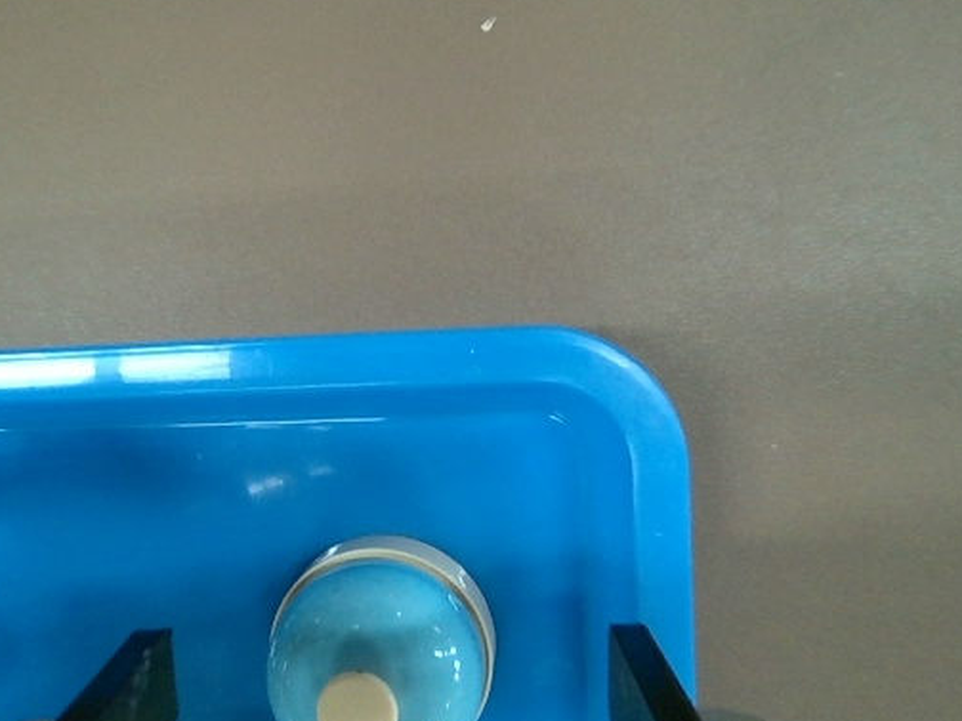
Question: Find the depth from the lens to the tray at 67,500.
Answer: Roughly 0.229 m.

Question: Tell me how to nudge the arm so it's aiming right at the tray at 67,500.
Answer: Shift 0.104 m left and 0.012 m up.

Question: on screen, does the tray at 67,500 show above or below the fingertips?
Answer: In the camera image, the tray at 67,500 is above the fingertips.

